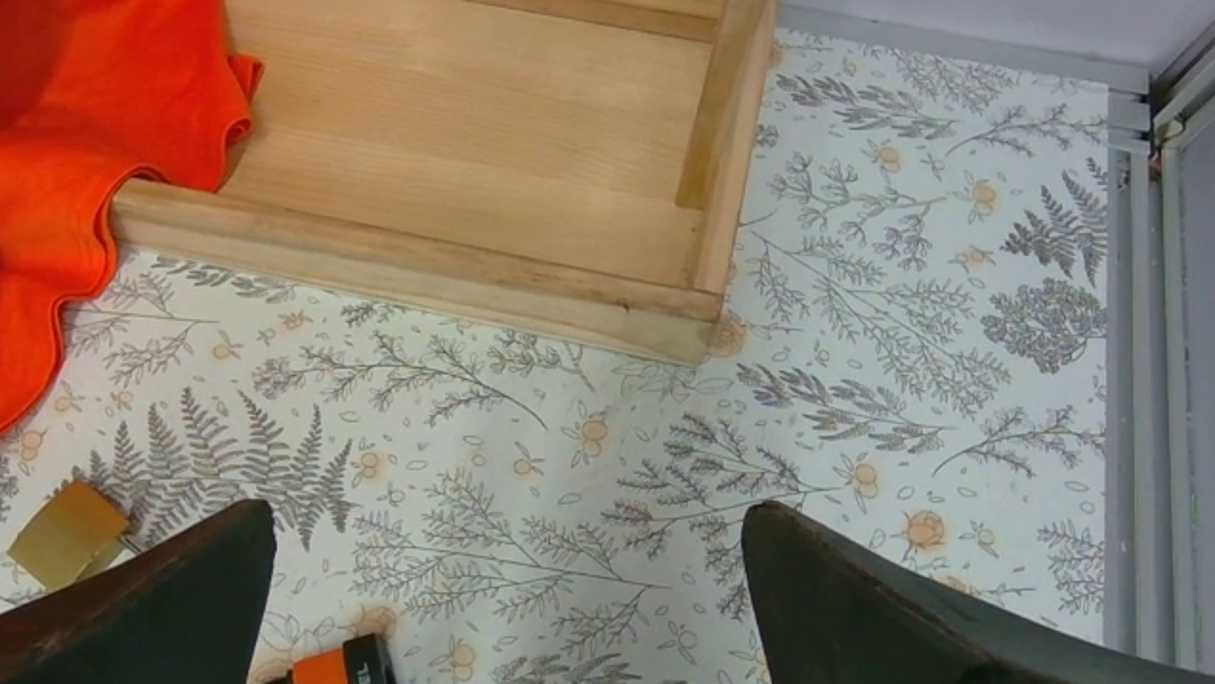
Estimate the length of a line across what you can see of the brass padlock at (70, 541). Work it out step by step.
Physical size ≈ 4.9 cm
Opposite edges: (36, 580), (107, 501)
Apparent size = √((107 - 36)² + (580 - 501)²) = 106 px
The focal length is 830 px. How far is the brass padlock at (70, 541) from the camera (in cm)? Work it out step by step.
Depth = focal length × physical size / apparent size = 830 × 4.9 / 106 = 38.4 cm
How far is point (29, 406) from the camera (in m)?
0.430
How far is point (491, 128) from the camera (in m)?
0.492
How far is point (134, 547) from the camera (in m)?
0.404
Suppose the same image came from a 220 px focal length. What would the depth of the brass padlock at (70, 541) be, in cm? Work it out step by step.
Depth = focal length × physical size / apparent size = 220 × 4.9 / 106 = 10.2 cm
